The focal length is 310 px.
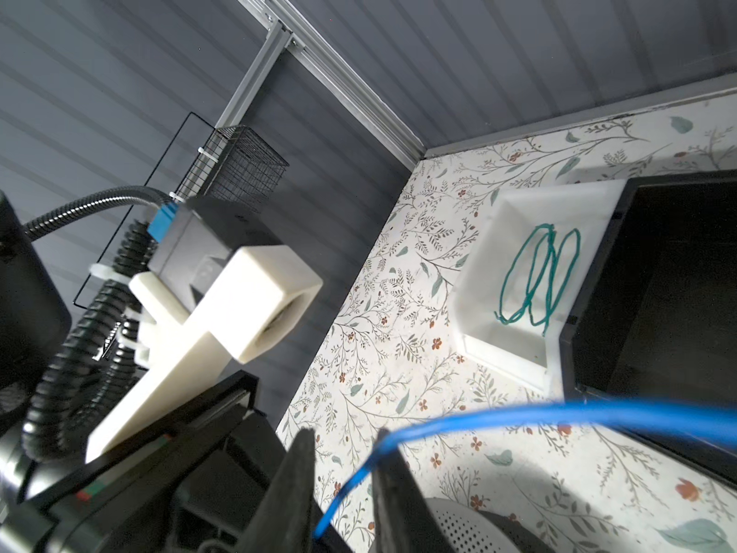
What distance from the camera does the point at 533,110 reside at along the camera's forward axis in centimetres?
51.0

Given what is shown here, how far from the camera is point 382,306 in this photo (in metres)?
0.579

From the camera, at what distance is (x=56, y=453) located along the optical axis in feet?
0.331

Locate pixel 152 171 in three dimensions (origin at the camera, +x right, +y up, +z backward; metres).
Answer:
(-0.380, 0.173, -0.510)

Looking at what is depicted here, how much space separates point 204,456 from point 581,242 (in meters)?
0.313

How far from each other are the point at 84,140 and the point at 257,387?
566mm

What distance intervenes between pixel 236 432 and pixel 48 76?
2.084 ft

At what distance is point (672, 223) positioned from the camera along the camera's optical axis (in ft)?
0.921

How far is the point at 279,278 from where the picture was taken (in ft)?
0.292

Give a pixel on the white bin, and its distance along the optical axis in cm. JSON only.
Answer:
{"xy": [515, 201], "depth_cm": 36.2}

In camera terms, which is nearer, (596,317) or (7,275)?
(7,275)

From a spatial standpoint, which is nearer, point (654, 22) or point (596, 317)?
point (596, 317)

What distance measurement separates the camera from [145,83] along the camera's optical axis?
0.488 metres

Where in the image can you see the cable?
(540, 412)

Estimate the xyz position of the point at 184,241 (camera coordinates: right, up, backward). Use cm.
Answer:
(-5.8, 1.0, -9.2)

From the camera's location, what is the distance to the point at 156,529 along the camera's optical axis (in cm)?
9.2

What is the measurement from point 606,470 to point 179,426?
315mm

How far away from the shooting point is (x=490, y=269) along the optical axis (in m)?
0.374

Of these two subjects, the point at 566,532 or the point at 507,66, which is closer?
the point at 566,532
